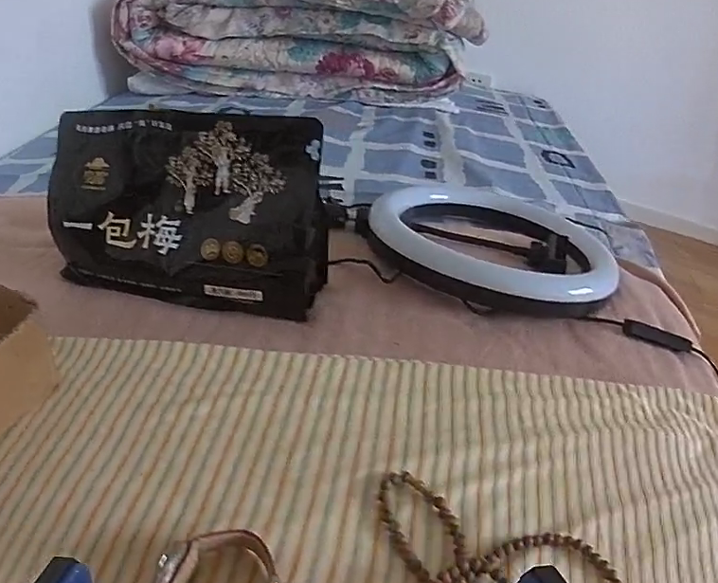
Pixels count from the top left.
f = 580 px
From where the picture was taken, point <520, 33> is about 1.47 m away.
Point <156, 126> appears at a camera distance of 0.42 m.
The distance of point <156, 126> from point <698, 268> is about 1.53 m.
Measured from the camera, the farther of point <526, 99> and point <523, 412> is point <526, 99>.
